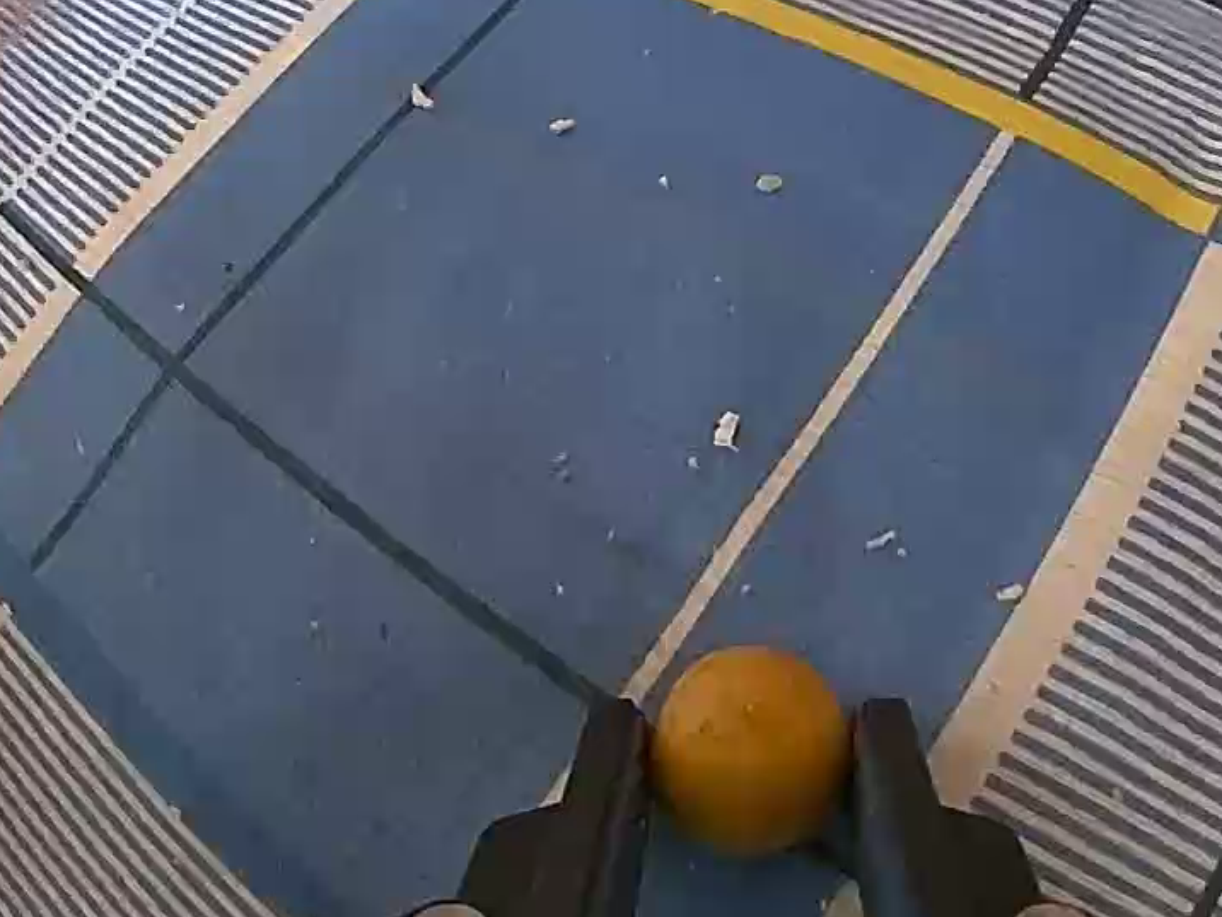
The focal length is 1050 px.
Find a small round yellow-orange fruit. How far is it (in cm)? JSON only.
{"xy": [753, 748], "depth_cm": 10.6}
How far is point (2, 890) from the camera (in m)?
0.121
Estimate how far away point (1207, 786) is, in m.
0.117
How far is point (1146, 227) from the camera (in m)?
0.147
